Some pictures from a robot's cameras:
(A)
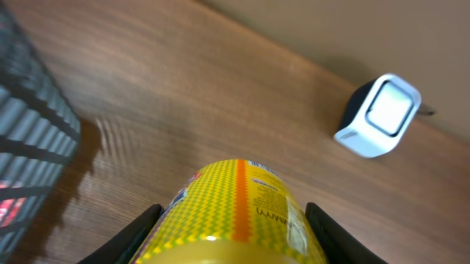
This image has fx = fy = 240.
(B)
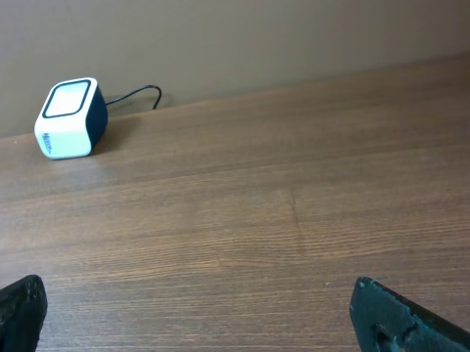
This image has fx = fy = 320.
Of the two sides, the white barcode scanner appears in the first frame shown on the right.
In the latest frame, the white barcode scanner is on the left.
